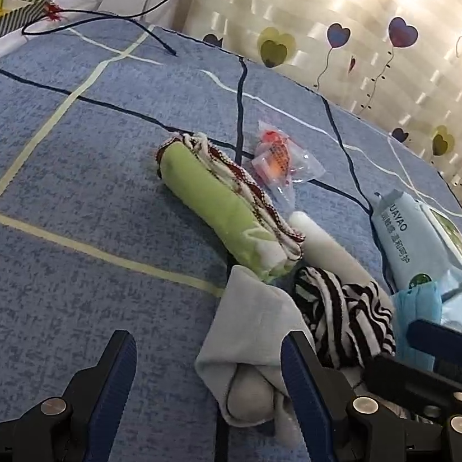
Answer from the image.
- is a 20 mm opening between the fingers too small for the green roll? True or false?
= True.
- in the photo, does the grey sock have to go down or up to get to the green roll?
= up
